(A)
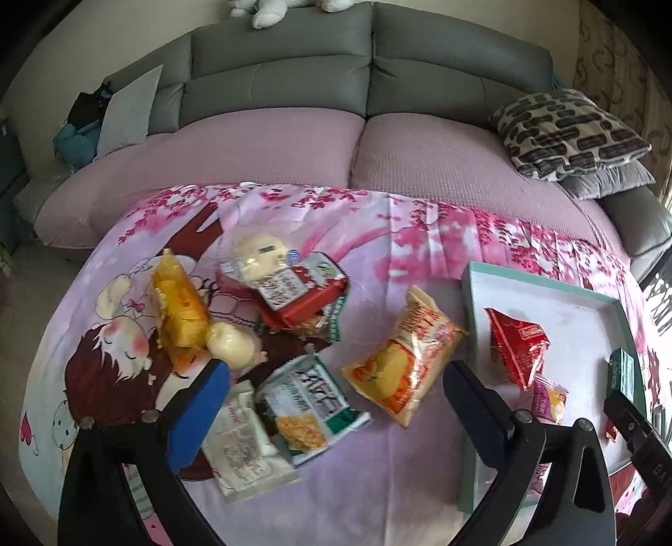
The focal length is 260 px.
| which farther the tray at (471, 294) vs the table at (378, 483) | tray |
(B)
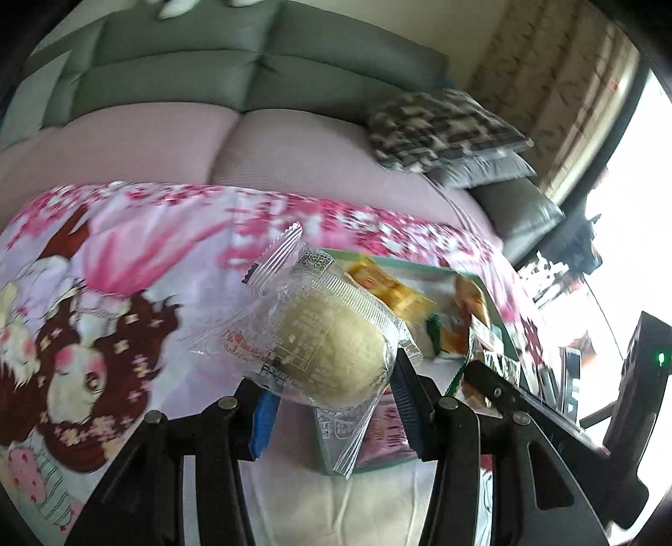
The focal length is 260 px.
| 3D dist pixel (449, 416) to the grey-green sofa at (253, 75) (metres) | 1.021 |
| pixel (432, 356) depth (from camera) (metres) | 0.268 |
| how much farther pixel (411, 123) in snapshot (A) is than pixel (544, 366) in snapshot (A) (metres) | 0.405 |
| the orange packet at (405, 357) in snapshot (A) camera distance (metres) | 0.176 |
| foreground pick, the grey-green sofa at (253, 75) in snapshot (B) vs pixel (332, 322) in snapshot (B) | pixel (332, 322) in snapshot (B) |
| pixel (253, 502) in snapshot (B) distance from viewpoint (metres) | 0.142 |
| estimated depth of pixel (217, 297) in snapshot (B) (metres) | 0.241 |
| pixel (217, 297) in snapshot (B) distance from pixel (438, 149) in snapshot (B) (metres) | 0.578 |
